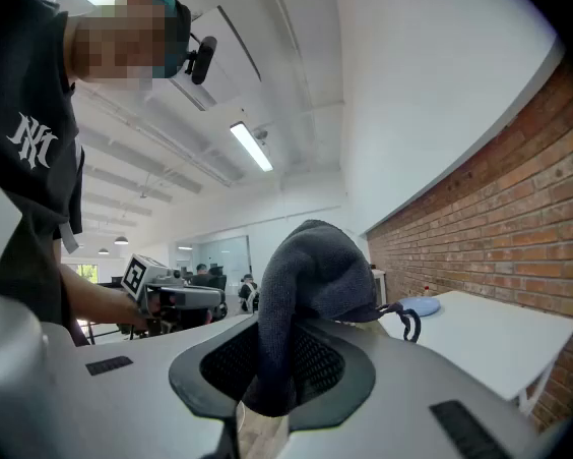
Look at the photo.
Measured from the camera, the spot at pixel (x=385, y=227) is 1.85 m away.
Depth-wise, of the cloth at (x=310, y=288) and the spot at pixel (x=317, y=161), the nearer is the cloth at (x=310, y=288).
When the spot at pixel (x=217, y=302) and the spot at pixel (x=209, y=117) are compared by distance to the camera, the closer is the spot at pixel (x=217, y=302).
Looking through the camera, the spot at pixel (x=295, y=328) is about 0.08 m away.
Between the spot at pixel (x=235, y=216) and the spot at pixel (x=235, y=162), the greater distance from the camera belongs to the spot at pixel (x=235, y=216).
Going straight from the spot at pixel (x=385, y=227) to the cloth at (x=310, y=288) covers 2.18 m.
